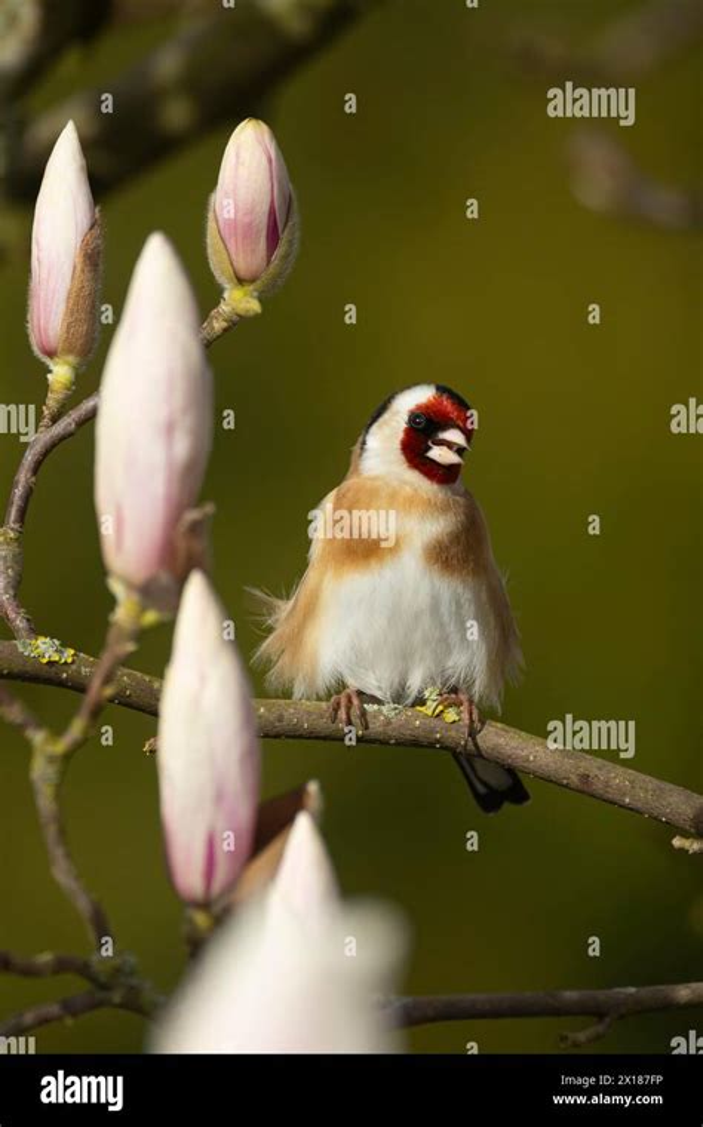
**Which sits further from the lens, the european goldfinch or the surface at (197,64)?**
the surface at (197,64)

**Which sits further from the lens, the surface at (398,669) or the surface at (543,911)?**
the surface at (543,911)

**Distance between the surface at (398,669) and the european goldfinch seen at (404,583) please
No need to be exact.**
~22 millimetres

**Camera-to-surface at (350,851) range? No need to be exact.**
~728 millimetres

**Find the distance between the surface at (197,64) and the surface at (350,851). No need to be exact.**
~238 millimetres

